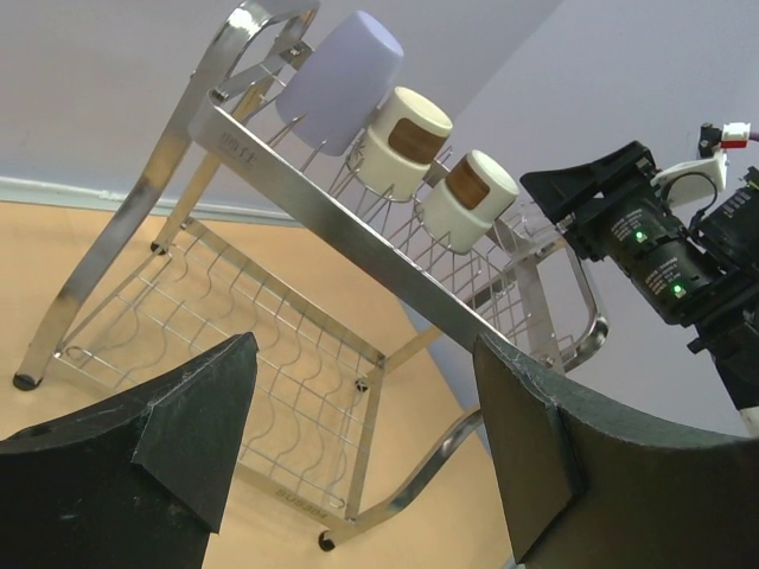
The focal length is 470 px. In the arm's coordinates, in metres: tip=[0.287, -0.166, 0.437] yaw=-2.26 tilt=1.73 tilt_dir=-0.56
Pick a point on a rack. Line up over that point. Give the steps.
Rack: pixel (356, 249)
Going straight down, the gripper lands: below the image
Gap right in the image ≈ 0.041 m
Gap up in the image ≈ 0.176 m
Image right, in the arm's axes = (cos(yaw), sin(yaw)) = (cos(-2.26), sin(-2.26)) = (-0.636, -0.772)
Image up, in the arm's axes = (-sin(yaw), cos(yaw)) = (0.772, -0.636)
Move = gap right × image right + gap up × image up = 0.041 × (-0.636, -0.772) + 0.176 × (0.772, -0.636) = (0.110, -0.144) m
Target = tip + move = (0.287, -0.166) + (0.110, -0.144) = (0.397, -0.310) m
Length of the move = √(0.110² + (-0.144)²) = 0.181 m
Lined up before the move (within 0.02 m)? 0.181 ≥ 0.02, so no
